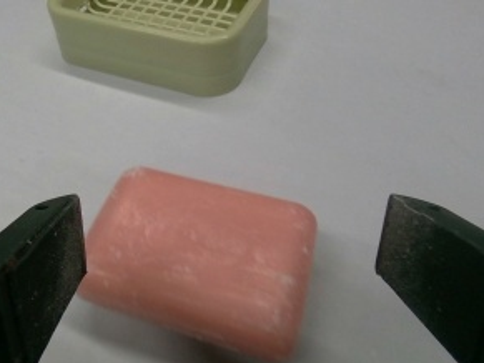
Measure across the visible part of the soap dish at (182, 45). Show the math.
Real size: about 12.3 cm
Opposite edges: (60, 48), (260, 48)
Size in pixels = 260 - 60 = 200 px
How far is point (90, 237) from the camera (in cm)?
12.8
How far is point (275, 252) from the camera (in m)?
0.119
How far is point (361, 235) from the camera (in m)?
0.152
